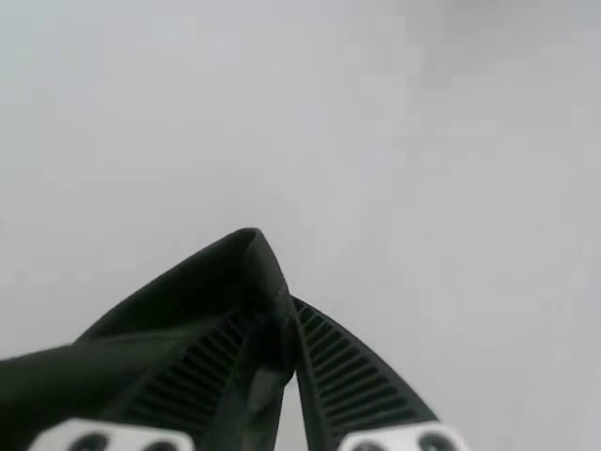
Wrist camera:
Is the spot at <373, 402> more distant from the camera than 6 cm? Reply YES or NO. YES
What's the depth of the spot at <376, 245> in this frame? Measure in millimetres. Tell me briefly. The camera is separated from the spot at <376, 245> by 667 mm.
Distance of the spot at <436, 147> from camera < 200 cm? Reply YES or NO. YES
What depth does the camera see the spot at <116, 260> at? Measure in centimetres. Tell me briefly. The depth of the spot at <116, 260> is 55.9 cm.
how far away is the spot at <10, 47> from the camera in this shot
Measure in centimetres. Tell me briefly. Looking through the camera, the spot at <10, 47> is about 47.0 cm away.
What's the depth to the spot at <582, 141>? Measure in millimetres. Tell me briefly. The range from the camera to the spot at <582, 141> is 690 mm.
